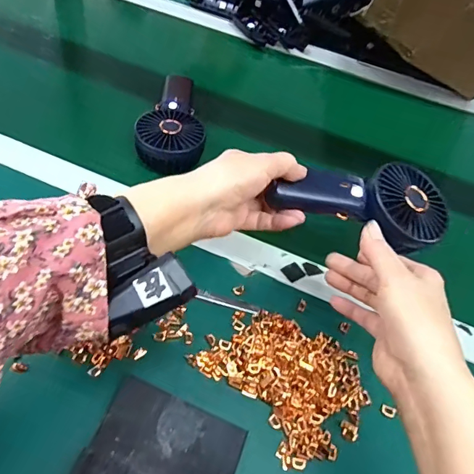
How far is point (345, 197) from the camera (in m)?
0.39
